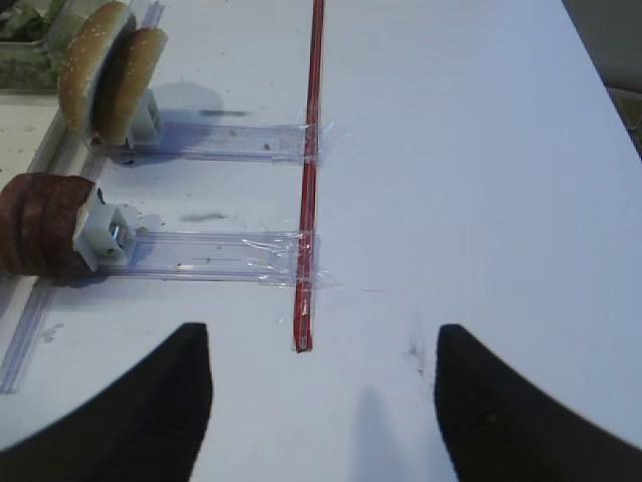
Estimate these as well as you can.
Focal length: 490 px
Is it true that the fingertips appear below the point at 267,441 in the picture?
no
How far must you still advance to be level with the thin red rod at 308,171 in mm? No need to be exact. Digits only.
274
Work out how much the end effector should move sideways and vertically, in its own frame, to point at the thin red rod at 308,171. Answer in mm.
left by 10, then down by 27
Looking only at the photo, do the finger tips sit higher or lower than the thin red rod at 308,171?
lower
